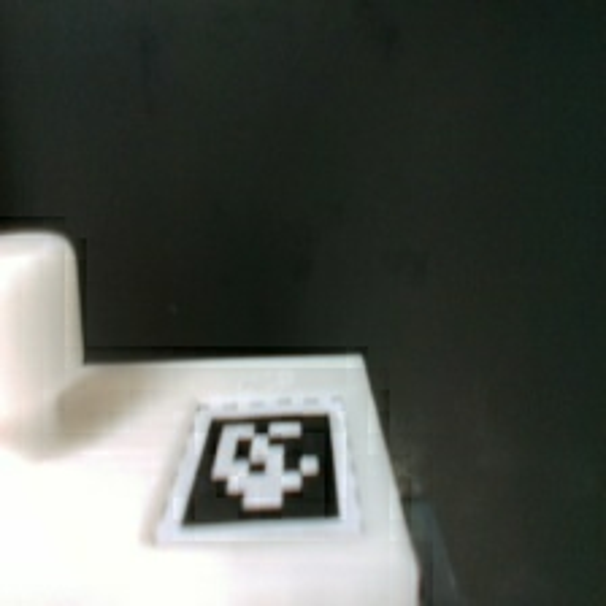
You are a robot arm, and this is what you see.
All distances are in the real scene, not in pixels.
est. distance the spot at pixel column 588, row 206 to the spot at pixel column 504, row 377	0.038 m
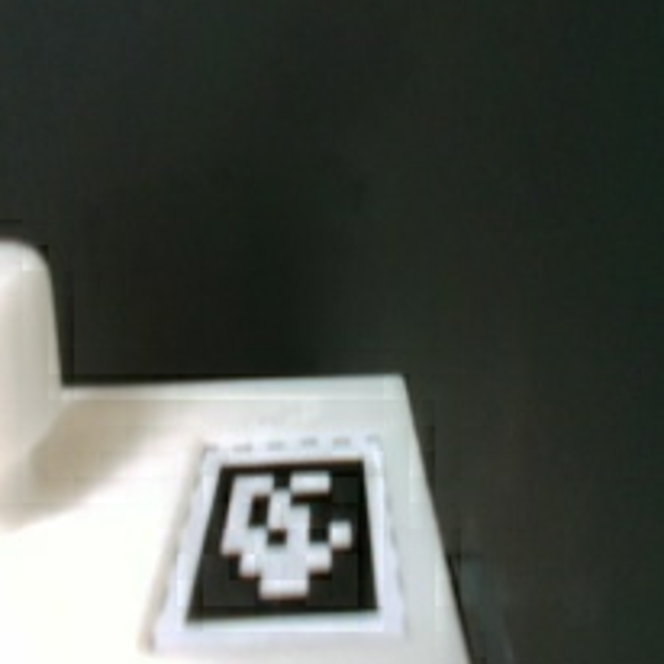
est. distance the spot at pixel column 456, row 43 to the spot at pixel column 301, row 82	0.038 m
